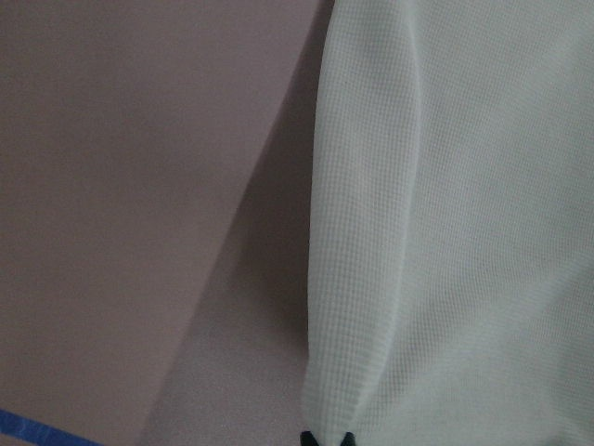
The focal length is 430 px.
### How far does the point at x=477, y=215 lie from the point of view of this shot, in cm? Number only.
23.9

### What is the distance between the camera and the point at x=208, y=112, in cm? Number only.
20.9

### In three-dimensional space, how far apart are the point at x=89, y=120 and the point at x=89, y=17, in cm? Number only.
4.6

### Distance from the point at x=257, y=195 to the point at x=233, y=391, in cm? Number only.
9.9

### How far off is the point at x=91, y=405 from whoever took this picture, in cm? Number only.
20.1

